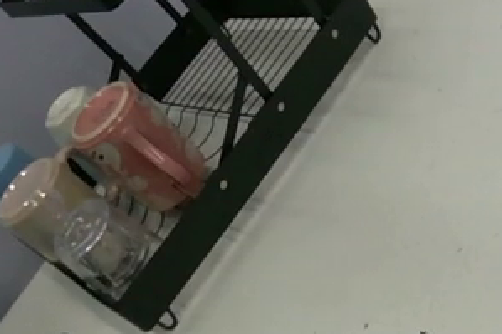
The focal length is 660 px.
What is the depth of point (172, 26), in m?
0.944
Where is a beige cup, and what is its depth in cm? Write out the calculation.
Position in the image: (44, 192)
Edge pixels: (20, 238), (69, 166)
Size in pixels = √((69 - 20)² + (238 - 166)²) = 87 px
Actual size ≈ 8.5 cm
Distance = focal length · actual size / size in pixels = 660 · 8.5 / 87 = 64.5 cm
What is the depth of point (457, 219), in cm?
49.6
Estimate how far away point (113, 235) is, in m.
0.599
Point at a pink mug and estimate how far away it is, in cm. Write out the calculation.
Position in the image: (123, 130)
Edge pixels: (117, 177), (167, 118)
Size in pixels = √((167 - 117)² + (177 - 118)²) = 77 px
Actual size ≈ 7.6 cm
Distance = focal length · actual size / size in pixels = 660 · 7.6 / 77 = 65.1 cm
